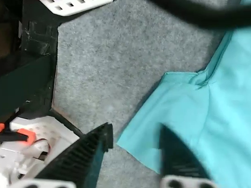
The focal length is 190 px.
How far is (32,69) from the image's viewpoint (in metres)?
0.165

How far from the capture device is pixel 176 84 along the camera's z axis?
20.6cm

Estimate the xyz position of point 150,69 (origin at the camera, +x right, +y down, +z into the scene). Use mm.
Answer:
(27, -27, 202)

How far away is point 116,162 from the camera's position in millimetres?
269

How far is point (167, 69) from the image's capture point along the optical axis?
0.661 ft

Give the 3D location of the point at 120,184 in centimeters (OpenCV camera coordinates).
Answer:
(-0.8, 14.0, 29.1)

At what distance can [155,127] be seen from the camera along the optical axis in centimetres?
23.1

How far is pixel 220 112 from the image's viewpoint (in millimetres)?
226

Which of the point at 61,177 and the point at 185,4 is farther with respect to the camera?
the point at 185,4

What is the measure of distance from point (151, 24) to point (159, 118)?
10.8cm

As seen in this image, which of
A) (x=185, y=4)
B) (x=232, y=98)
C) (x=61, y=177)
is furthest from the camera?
(x=232, y=98)

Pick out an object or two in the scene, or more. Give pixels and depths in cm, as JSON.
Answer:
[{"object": "teal shirt", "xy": [216, 121], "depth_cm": 23.2}]

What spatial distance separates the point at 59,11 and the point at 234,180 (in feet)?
1.033

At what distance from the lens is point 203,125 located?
0.759 feet

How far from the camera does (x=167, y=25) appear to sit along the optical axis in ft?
0.591

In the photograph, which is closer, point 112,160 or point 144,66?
point 144,66

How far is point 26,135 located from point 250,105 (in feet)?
0.857

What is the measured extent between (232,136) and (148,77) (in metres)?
0.138
